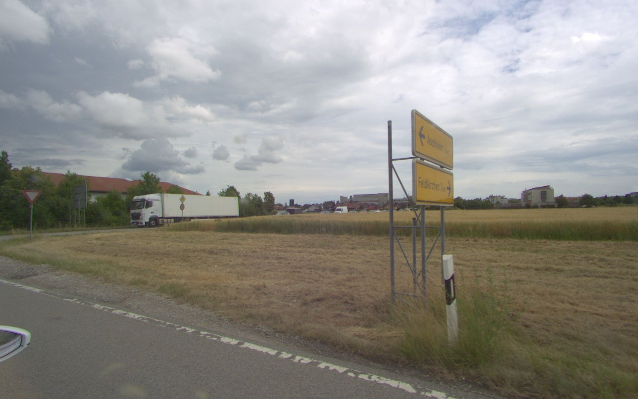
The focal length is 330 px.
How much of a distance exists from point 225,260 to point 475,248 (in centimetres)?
994

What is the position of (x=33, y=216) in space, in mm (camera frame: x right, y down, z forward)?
(-32407, 1235, 36976)

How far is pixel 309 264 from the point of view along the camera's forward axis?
10095 mm

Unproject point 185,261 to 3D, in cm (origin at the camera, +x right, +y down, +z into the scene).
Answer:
(-443, 177, 1084)

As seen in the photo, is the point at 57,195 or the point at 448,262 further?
the point at 57,195

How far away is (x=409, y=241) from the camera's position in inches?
632

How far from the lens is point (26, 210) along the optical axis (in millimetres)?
36837

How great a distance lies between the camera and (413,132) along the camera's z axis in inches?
173

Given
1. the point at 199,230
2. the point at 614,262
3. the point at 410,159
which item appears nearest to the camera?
the point at 410,159

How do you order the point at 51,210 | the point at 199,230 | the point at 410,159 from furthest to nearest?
1. the point at 51,210
2. the point at 199,230
3. the point at 410,159

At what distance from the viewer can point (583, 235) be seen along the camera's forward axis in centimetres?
1615

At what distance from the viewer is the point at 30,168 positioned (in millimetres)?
38477

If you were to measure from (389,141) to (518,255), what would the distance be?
8.26 m

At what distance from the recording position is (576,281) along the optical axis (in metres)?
7.44

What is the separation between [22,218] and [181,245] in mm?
33553

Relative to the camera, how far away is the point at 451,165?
233 inches

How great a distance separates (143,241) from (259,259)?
9319 millimetres

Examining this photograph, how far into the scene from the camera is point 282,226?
2346 cm

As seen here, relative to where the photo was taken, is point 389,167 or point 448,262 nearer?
point 389,167

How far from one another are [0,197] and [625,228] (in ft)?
199

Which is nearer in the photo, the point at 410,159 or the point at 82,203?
the point at 410,159

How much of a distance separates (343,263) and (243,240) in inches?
342

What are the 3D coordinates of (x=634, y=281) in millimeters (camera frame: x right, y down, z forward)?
(7059, 1624, 7298)
